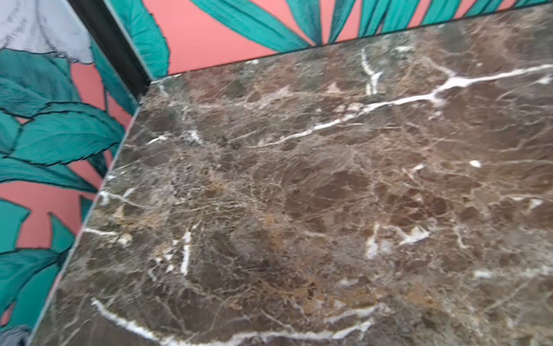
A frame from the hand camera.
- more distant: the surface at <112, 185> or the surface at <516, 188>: The surface at <112, 185>.
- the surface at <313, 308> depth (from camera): 213 millimetres.
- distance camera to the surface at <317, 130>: 307 millimetres.
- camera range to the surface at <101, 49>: 413 millimetres.
